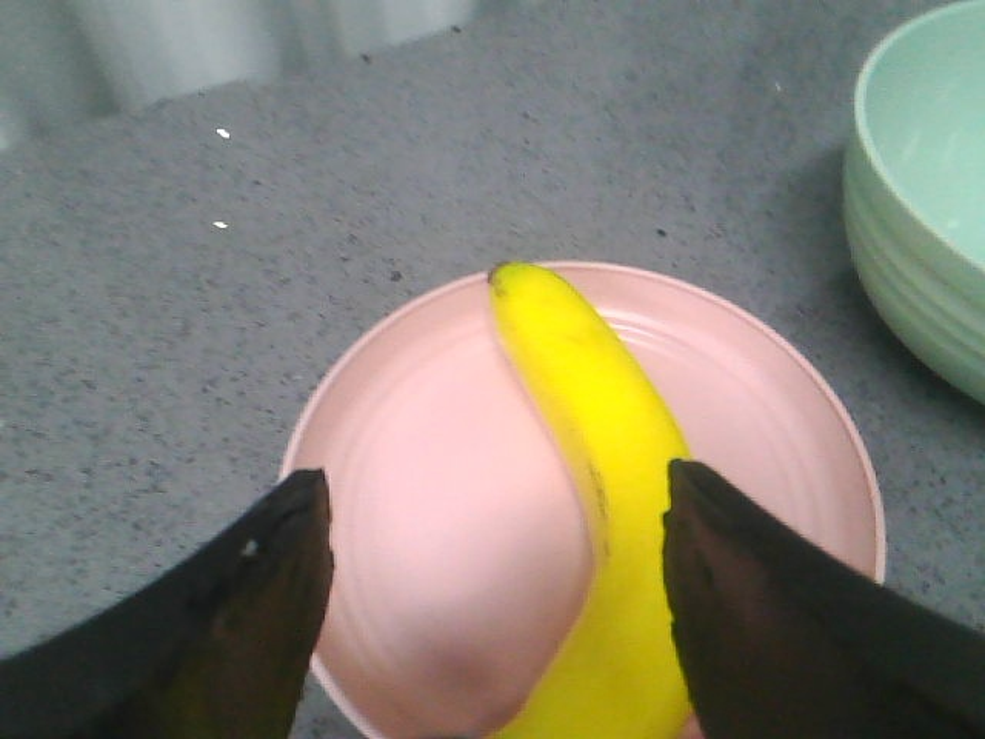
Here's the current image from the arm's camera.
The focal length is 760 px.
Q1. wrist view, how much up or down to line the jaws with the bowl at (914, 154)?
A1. 3.1 cm up.

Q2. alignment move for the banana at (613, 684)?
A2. 3.2 cm right and 8.1 cm down, then it's aligned.

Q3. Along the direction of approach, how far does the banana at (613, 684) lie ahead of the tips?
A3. Still 5.6 cm.

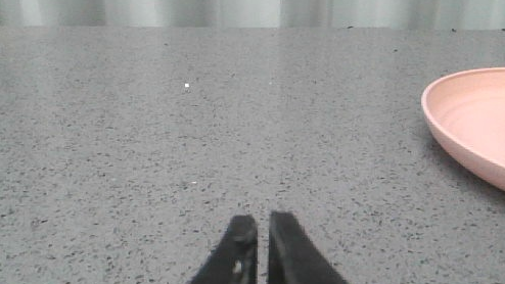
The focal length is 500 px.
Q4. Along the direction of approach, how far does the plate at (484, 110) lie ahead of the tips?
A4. Still 26.0 cm.

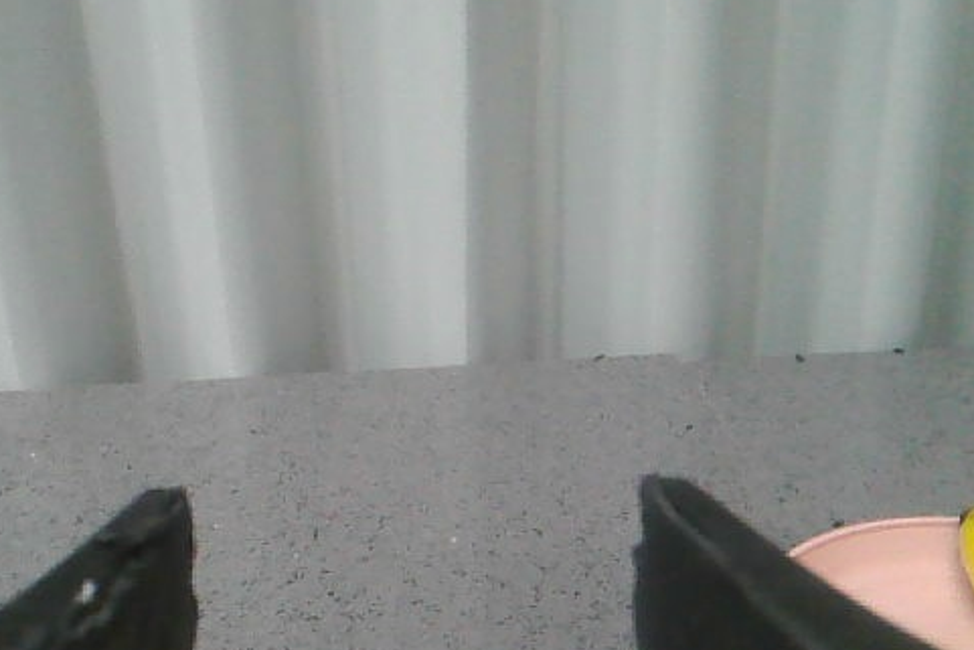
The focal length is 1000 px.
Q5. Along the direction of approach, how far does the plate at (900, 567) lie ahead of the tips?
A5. Still 25.1 cm.

